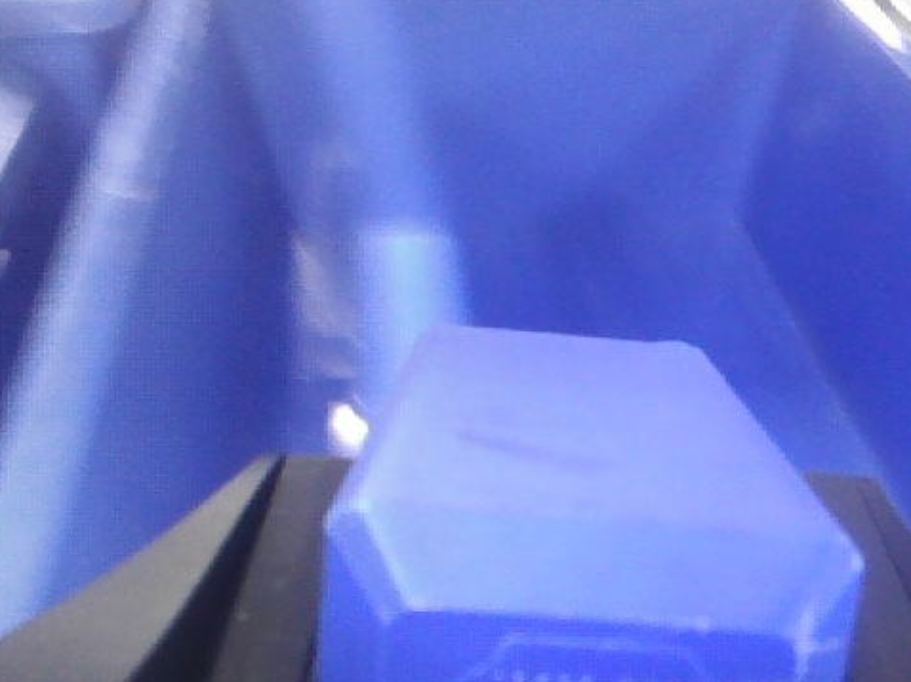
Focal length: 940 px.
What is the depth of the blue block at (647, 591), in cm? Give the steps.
Physical size: about 4.1 cm
Edge pixels: (326, 574), (853, 602)
Apparent size = sqrt((853 - 326)^2 + (602 - 574)^2) = 528 px
Distance from the camera = focal length * physical size / apparent size = 940 * 4.1 / 528 = 7.3 cm
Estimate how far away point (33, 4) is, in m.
0.390
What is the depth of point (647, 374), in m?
0.118
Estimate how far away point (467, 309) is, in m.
0.551
